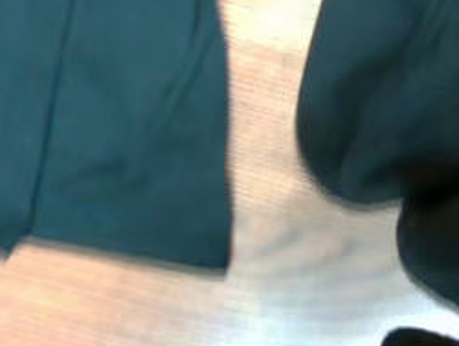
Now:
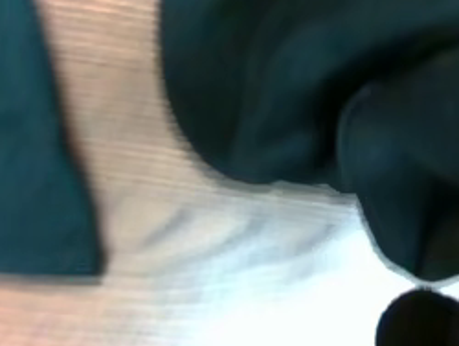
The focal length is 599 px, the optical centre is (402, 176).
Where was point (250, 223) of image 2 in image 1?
[345, 247]
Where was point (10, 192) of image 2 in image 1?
[176, 196]
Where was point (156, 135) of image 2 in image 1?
[287, 168]
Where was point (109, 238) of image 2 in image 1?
[236, 243]
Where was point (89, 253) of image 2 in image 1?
[220, 252]
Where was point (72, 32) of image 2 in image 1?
[247, 88]
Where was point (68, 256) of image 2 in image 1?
[204, 253]
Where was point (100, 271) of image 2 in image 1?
[224, 269]
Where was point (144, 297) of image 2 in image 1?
[251, 296]
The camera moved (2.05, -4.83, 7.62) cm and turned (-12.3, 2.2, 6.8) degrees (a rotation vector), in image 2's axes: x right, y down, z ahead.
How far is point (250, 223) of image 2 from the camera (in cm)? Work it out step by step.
Same point in image 1: (345, 247)
Lens distortion: small
With the camera's turn undone = (345, 247) rotated by (12.3, -2.2, -6.8) degrees = (323, 126)
Shift in y = 126 - 223 = -97 px
Pixels from centre = 126 - 176 = -50 px
Depth = (focal length · move down - pixels from centre · move ahead) / shift = (599 · (-4.83) - (-50) · 7.62) / (-97) = (-2893.17 - (-381)) / (-97) = -2512.17 / (-97) = 25.9 cm
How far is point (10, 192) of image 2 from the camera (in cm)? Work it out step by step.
Same point in image 1: (176, 196)
Lens distortion: too large to triangulate
Estimated depth ≈ 23.6 cm
